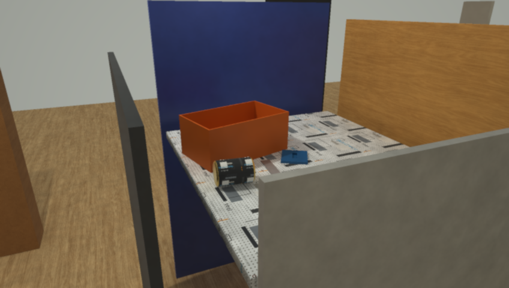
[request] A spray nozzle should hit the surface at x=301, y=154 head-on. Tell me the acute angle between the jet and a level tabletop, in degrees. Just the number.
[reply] 90
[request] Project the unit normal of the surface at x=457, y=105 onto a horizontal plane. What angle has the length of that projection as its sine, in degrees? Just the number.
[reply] 90
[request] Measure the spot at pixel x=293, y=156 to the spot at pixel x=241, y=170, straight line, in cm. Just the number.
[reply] 27.9
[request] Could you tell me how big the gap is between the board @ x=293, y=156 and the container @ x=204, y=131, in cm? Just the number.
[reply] 0.9
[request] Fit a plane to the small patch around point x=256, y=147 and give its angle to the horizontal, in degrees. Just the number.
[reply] 90
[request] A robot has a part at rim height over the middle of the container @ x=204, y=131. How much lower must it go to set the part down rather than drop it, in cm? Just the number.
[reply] 13.5
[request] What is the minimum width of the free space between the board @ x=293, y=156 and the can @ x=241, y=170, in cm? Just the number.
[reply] 13.9
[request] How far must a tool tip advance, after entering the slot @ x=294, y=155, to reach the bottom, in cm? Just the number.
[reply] 0.7
